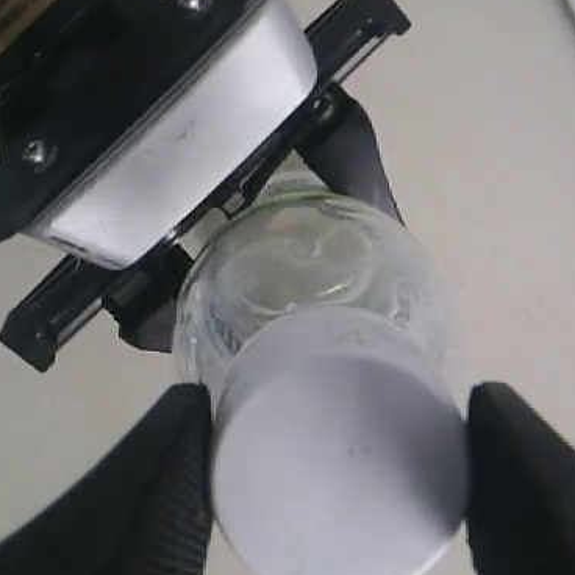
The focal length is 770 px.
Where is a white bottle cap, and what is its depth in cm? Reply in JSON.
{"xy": [342, 467], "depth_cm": 10.0}
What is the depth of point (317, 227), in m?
0.17
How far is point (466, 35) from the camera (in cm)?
32.5
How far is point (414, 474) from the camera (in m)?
0.09
